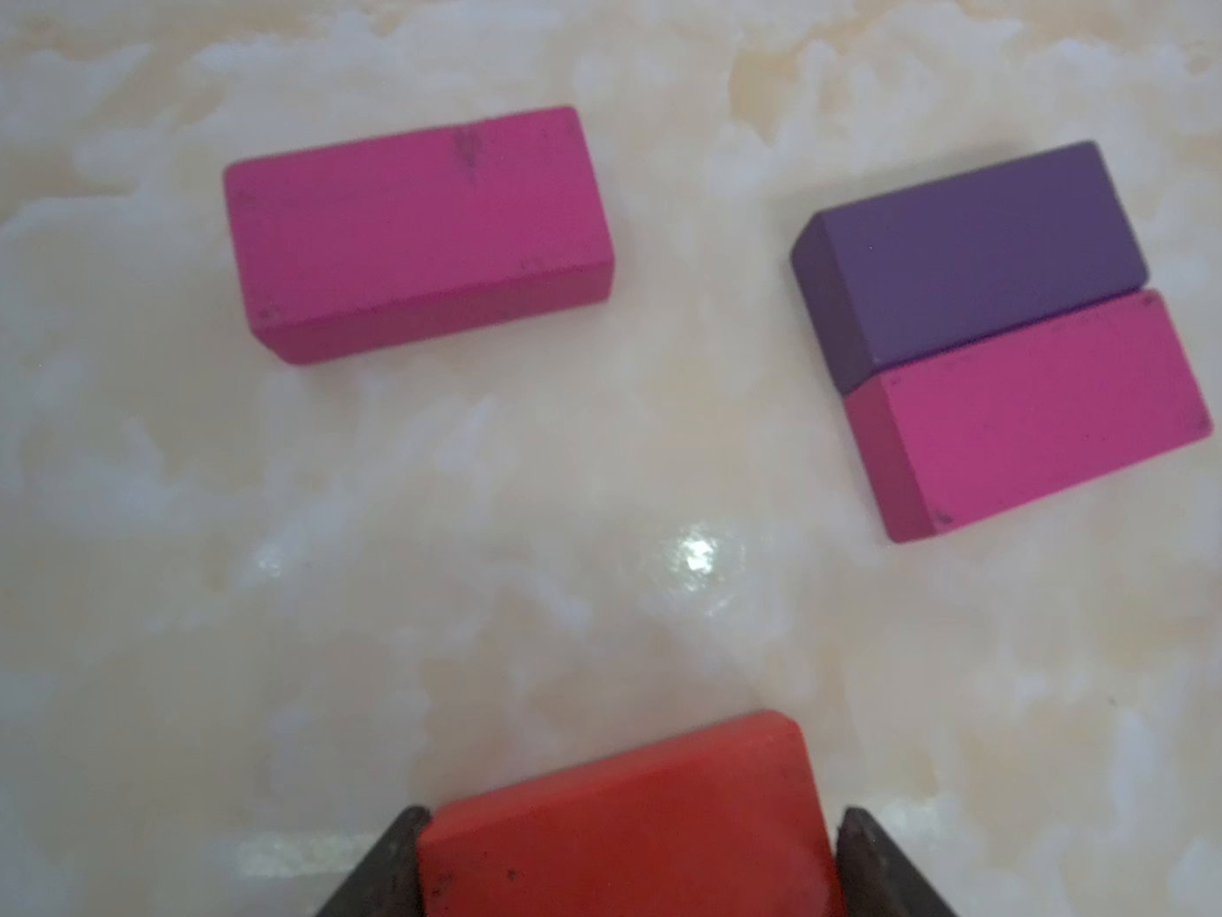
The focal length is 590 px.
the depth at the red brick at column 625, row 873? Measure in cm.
It's about 8.5 centimetres away.
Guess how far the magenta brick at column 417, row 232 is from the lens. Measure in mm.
Looks like 97 millimetres.
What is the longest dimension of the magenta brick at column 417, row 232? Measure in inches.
That's around 2.3 inches.
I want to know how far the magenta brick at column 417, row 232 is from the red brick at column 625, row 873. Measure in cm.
They're about 9.9 centimetres apart.
